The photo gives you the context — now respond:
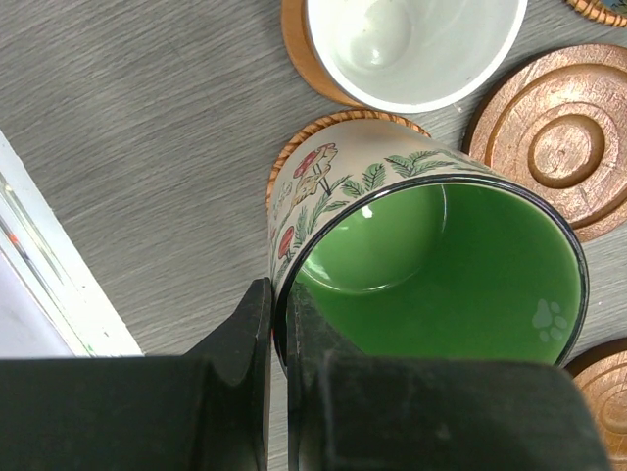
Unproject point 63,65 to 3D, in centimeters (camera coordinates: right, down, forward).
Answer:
(-13.7, -9.3, 22.2)

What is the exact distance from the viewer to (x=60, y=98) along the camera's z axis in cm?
22.7

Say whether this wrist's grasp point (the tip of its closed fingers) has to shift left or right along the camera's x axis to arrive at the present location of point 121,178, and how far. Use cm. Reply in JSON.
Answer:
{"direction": "left", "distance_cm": 10.0}

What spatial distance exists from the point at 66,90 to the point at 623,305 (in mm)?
364

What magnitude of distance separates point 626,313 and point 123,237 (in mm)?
325

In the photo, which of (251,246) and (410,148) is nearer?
(410,148)

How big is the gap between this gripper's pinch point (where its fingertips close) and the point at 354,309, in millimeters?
69

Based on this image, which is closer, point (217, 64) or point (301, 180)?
point (301, 180)

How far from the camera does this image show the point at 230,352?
0.082 meters

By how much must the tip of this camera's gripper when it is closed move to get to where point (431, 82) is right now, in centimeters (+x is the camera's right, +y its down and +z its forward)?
(5.7, -7.5, 1.1)

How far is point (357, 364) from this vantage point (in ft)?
0.120

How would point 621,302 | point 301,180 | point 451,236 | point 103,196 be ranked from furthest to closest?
point 621,302
point 103,196
point 451,236
point 301,180

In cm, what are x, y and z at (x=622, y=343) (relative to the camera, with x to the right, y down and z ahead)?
(20.0, 7.0, 28.6)

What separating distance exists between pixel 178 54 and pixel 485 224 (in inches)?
6.91

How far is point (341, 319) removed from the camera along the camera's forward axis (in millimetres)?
200

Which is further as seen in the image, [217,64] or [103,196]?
[103,196]

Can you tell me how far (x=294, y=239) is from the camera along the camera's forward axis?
13.3cm

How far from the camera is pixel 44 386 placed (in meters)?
0.031

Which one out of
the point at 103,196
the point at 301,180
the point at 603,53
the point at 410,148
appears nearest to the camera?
the point at 410,148

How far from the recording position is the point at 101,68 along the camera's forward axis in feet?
0.731

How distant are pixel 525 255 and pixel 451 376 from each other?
14.0 cm

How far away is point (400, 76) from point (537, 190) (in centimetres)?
11.5

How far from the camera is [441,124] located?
0.240m

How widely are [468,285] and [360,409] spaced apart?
161 millimetres

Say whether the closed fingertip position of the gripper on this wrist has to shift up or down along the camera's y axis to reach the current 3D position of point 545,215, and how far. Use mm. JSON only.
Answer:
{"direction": "up", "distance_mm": 25}

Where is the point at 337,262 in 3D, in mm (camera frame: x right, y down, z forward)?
(12, 13, 212)

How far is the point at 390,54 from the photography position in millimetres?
215
